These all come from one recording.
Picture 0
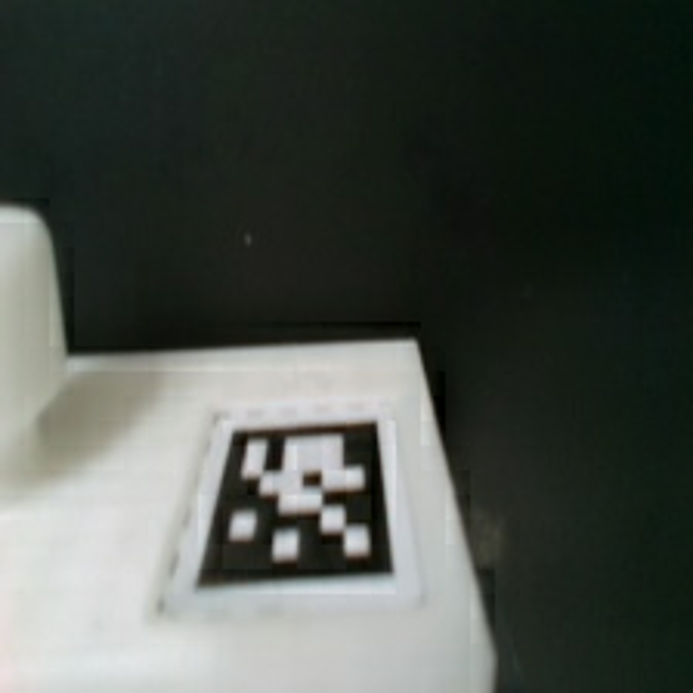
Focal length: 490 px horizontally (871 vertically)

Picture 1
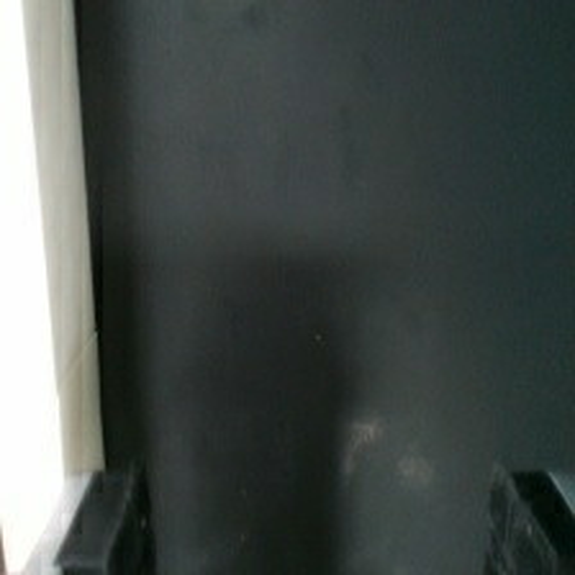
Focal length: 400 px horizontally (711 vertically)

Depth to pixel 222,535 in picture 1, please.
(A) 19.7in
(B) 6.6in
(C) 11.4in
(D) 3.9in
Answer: B
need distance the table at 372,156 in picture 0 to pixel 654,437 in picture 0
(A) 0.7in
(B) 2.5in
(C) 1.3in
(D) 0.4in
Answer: B
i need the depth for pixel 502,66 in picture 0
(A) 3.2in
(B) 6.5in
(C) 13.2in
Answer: A
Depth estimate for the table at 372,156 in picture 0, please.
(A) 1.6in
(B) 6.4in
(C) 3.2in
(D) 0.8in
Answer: C
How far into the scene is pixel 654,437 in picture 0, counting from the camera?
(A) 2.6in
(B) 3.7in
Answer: B
